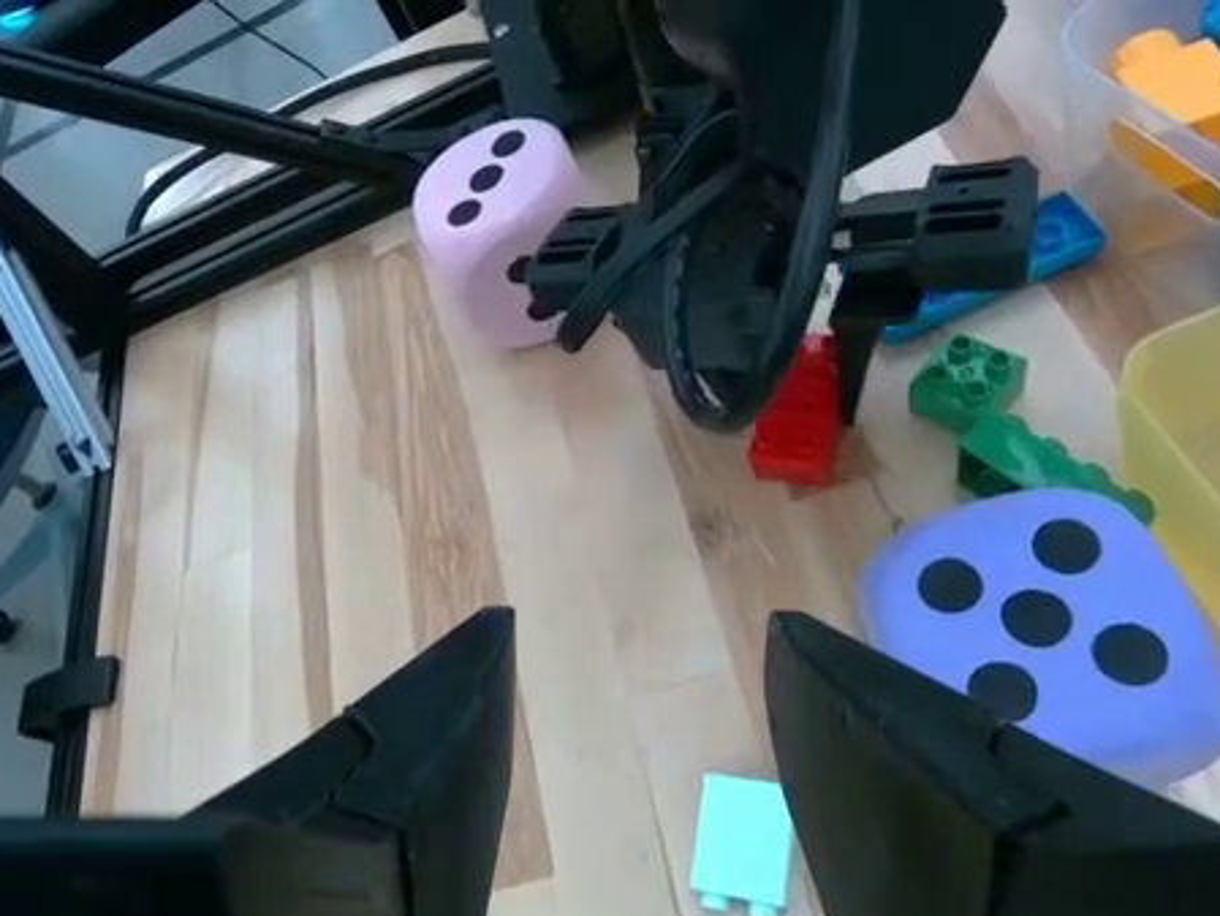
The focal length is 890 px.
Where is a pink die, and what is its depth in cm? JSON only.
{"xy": [501, 186], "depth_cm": 40.2}
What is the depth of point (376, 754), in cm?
6.8
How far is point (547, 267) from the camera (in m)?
0.346
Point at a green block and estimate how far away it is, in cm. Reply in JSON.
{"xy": [968, 384], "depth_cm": 34.0}
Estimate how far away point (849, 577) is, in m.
0.344
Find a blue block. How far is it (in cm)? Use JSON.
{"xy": [1069, 235], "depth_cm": 36.7}
